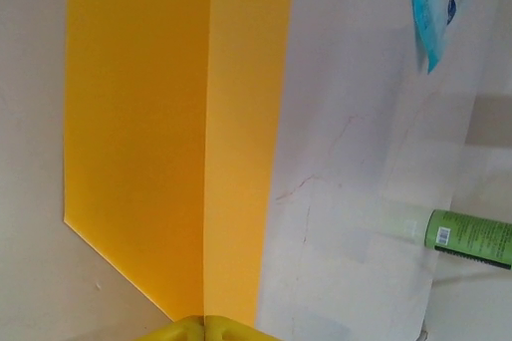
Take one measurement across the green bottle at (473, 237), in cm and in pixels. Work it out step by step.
Real span ≈ 4.6 cm
Edge pixels: (469, 257), (478, 217)
Apparent span = √((478 - 469)² + (257 - 217)²) = 41 px
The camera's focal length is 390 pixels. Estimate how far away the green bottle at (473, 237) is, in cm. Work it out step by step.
Distance from the camera = focal length × real span / apparent span = 390 × 4.6 / 41 = 43.8 cm
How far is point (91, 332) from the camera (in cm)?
11.9
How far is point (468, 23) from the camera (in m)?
0.41
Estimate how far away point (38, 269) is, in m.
0.10
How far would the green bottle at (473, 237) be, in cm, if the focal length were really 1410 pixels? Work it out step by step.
Distance from the camera = focal length × real span / apparent span = 1410 × 4.6 / 41 = 158.2 cm
